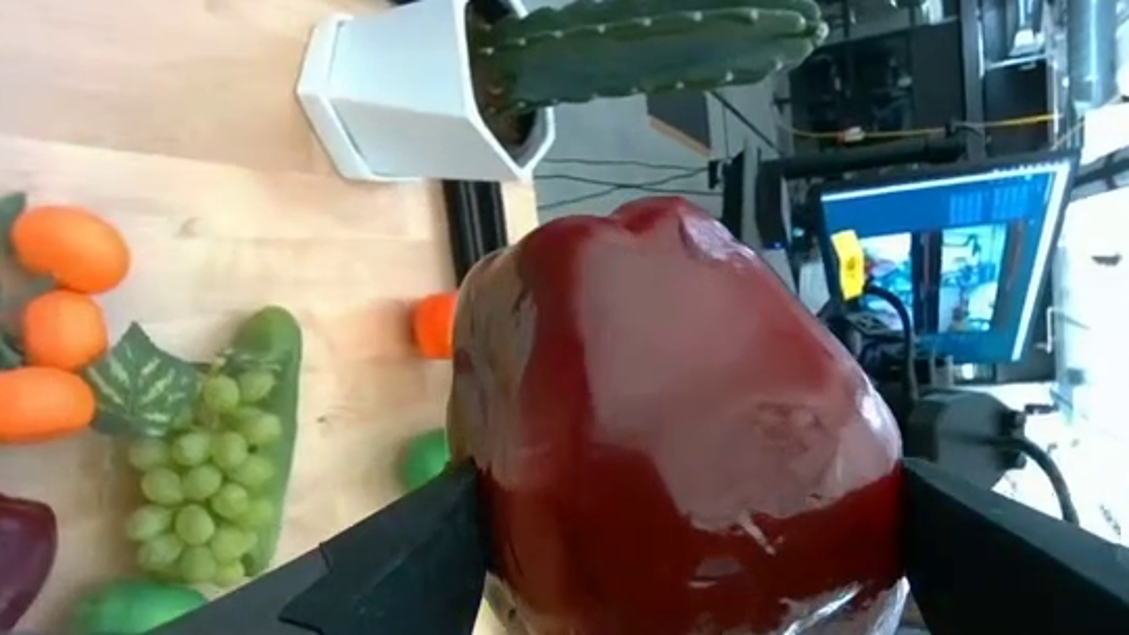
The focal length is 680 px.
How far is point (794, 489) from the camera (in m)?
0.09
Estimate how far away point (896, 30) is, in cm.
491.7
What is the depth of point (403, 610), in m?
0.07
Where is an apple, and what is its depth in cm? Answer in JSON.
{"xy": [670, 452], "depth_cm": 8.3}
